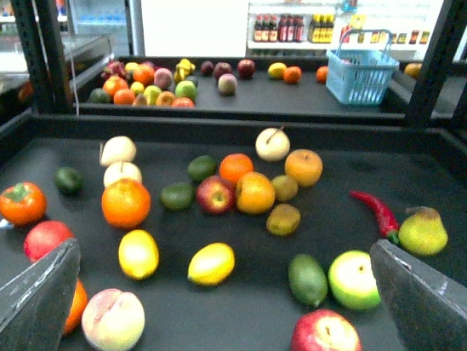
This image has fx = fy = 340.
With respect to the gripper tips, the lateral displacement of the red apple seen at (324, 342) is 14.8 cm right.
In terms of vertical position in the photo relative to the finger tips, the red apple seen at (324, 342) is further down.
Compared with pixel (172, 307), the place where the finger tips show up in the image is higher.
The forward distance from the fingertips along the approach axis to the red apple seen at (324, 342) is 17.5 cm.
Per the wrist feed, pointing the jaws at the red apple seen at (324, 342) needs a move down.
